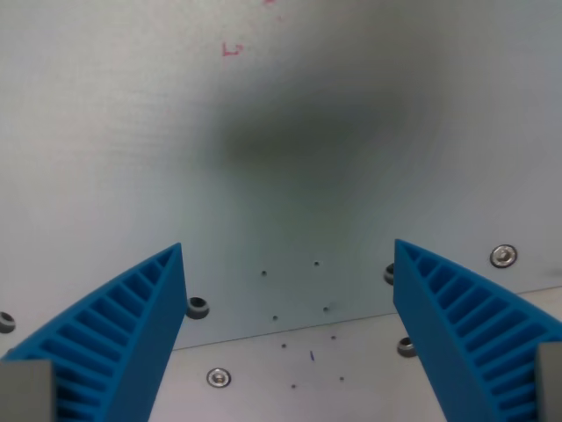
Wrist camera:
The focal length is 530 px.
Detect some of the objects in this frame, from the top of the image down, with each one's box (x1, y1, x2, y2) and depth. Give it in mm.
1. silver metal screw: [490, 244, 517, 268], 363 mm
2. black rubber grommet: [384, 263, 394, 286], 366 mm
3. black rubber grommet: [186, 297, 210, 320], 376 mm
4. black rubber grommet: [0, 312, 16, 333], 385 mm
5. silver metal screw: [397, 337, 417, 358], 389 mm
6. silver metal screw: [206, 367, 231, 388], 398 mm

